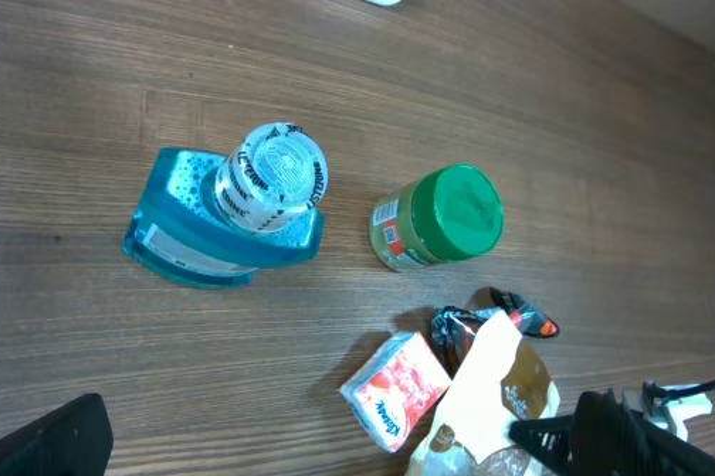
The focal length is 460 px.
Turning the photo 90 degrees so its right edge becomes the bottom, would the green-lidded jar be below or above the gripper?

below

To move the view from the blue bottle at (226,221) over to the green-lidded jar, should the camera pan right or left?

right

If a grayscale depth render shows close things white and distant things black, which would be blacker, the green-lidded jar or the blue bottle at (226,221)?

the green-lidded jar

If two balls were rolled at equal speed straight from the camera, one to the blue bottle at (226,221) and one to the green-lidded jar, which object would be hit later, the blue bottle at (226,221) or the green-lidded jar?

the green-lidded jar

If the gripper is at the image centre, which way, left or right, must it move in the image to get away from the blue bottle at (226,221)?

right

